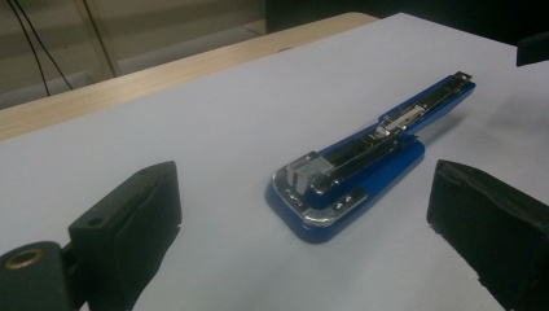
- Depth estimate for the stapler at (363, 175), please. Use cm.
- approximately 19.6 centimeters
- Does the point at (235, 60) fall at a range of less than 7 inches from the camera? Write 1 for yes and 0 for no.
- 0
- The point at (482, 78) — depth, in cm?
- approximately 33.6 centimeters
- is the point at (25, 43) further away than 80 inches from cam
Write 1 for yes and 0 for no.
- 0
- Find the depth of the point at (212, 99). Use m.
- approximately 0.289 meters
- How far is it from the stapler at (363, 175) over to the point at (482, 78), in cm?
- approximately 25.8 centimeters
